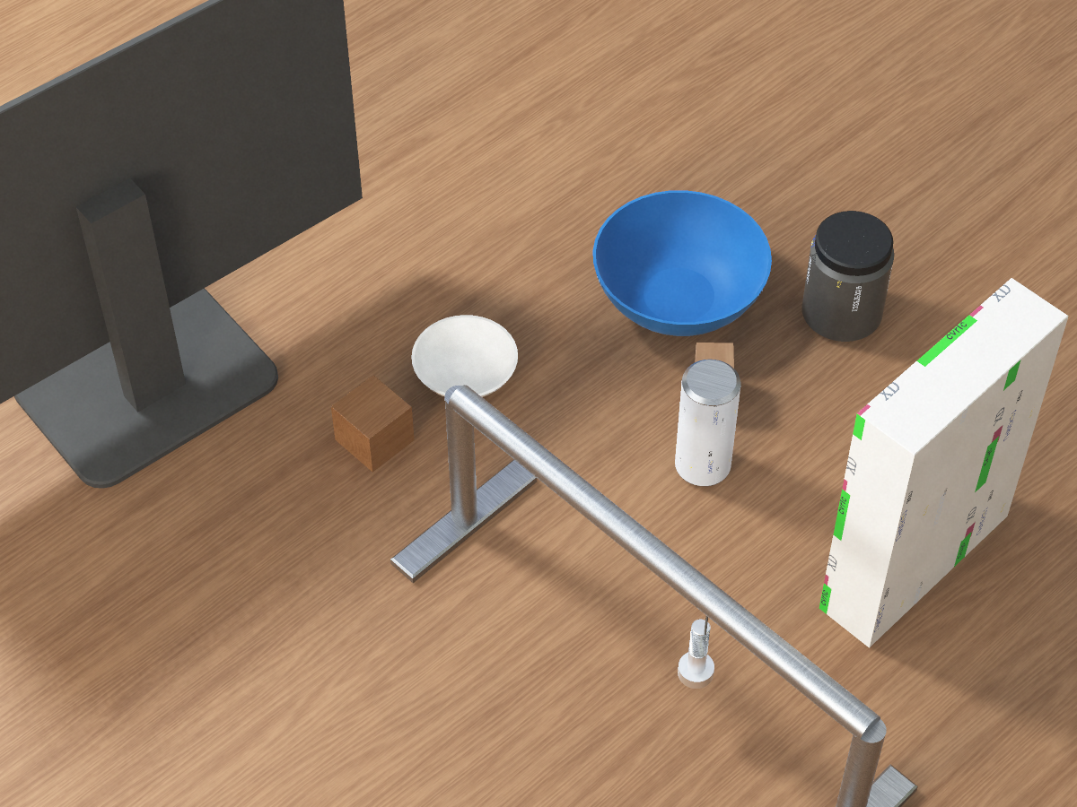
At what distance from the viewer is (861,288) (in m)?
2.062

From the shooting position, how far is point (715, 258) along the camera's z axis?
7.161 feet

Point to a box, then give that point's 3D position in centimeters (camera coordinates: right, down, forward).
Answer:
(939, 460), at (32.5, 4.6, 174.2)

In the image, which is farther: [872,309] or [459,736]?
[872,309]

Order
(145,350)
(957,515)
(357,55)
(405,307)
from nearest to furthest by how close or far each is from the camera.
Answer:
(957,515) < (145,350) < (405,307) < (357,55)

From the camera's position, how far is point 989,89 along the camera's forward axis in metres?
2.349

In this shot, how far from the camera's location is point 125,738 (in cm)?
186.5

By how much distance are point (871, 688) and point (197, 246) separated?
2.425 ft

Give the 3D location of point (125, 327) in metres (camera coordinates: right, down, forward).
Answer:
(-0.379, -0.070, 1.974)

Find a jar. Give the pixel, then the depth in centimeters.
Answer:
(848, 276), 205.5 centimeters

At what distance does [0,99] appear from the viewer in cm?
234.0

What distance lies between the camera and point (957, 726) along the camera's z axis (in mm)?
1872

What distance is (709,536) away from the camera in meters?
1.993

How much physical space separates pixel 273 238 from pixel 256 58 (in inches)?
9.13

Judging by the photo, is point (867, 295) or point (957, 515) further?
point (867, 295)

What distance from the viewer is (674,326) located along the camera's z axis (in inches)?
81.53

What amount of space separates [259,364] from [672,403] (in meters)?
0.405

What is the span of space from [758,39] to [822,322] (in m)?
0.433

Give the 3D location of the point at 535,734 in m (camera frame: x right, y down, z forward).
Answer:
(-0.003, 0.288, 1.867)
